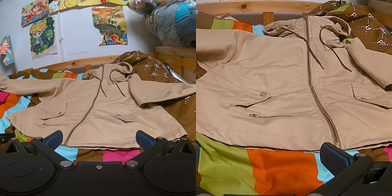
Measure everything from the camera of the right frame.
1. Determine whether the tan hooded jacket near column 283, row 84 is located at a distance greater than 700 mm from the camera.
no
2. Determine whether the point at column 369, row 0 is located at a distance greater than 2100 mm from the camera.
no
3. Determine whether the point at column 299, row 75 is located at a distance greater than 300 mm from the camera.
yes
